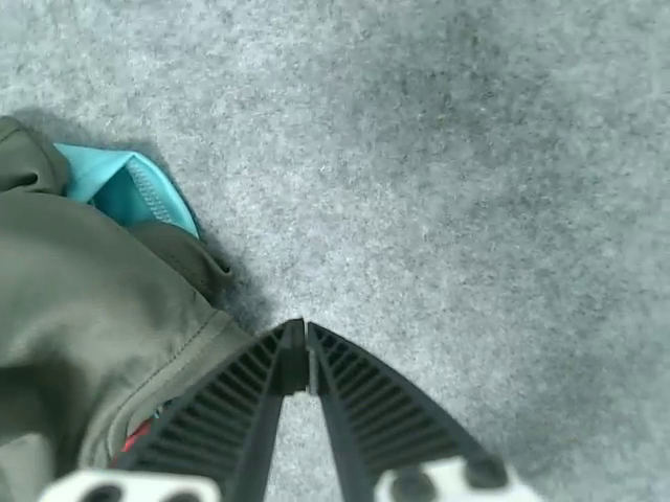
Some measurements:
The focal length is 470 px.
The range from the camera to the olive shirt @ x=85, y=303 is 15.6 centimetres.
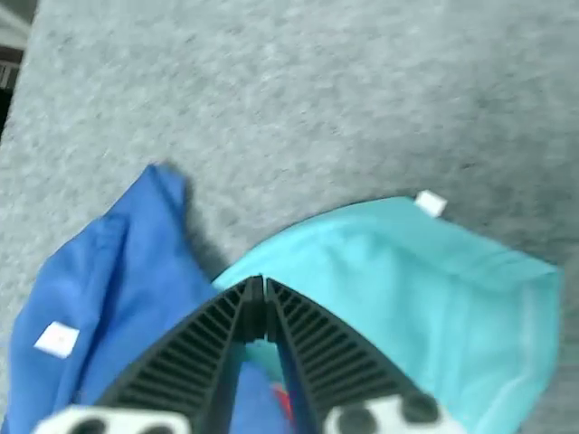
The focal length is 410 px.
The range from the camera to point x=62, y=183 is 27.8 centimetres.
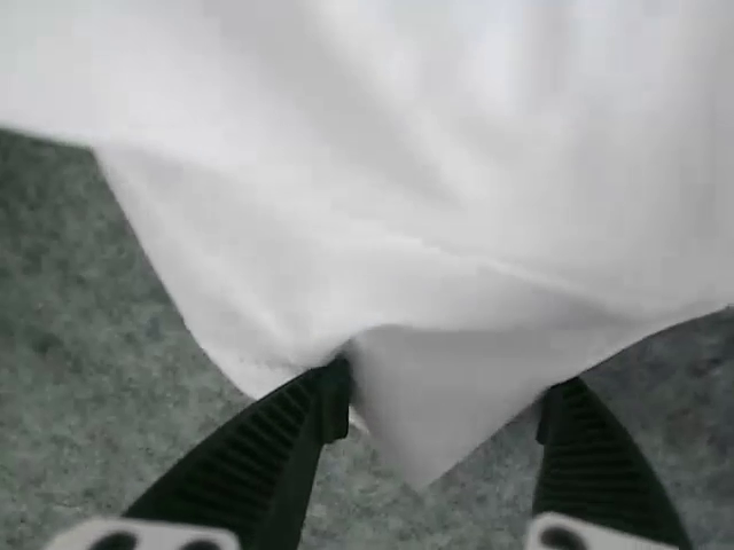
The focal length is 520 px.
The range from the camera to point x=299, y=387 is 11.3 centimetres.
